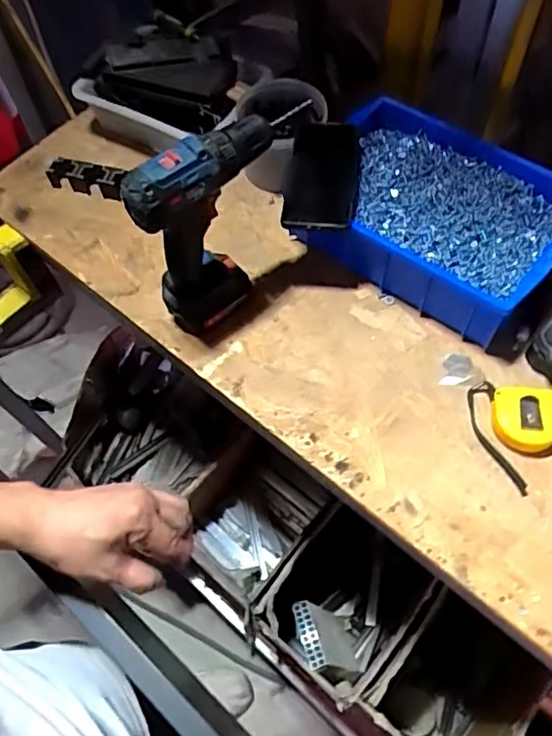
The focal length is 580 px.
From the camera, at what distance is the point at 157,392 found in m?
1.288

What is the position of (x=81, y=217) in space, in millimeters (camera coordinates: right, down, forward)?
(-267, -206, 804)

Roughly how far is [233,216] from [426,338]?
30.7 centimetres

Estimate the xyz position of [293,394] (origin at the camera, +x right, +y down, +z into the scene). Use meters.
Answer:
(0.019, 0.029, 0.640)

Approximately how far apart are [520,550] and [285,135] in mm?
536

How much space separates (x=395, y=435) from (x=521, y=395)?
0.131m

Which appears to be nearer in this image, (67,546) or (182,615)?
(67,546)

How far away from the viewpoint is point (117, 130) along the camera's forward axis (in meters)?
0.858

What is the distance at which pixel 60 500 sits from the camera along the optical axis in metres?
0.476

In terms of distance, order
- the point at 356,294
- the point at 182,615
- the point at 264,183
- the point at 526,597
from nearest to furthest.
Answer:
1. the point at 526,597
2. the point at 356,294
3. the point at 264,183
4. the point at 182,615

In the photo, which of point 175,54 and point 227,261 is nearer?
point 227,261

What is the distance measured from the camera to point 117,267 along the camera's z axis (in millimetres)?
756

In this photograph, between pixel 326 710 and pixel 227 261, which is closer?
pixel 227 261

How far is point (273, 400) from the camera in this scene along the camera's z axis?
0.638 metres

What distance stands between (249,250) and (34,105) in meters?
0.541

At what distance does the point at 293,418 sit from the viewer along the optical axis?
0.626 m

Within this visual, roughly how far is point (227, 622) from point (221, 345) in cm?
94.4

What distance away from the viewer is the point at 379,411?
622 millimetres

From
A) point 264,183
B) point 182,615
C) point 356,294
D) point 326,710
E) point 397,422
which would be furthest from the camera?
point 182,615

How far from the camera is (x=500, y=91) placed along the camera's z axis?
81.9 centimetres

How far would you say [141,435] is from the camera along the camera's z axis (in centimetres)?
124.3

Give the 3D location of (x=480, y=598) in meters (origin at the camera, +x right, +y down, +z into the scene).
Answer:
(0.186, 0.210, 0.532)

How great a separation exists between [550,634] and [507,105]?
0.696 meters
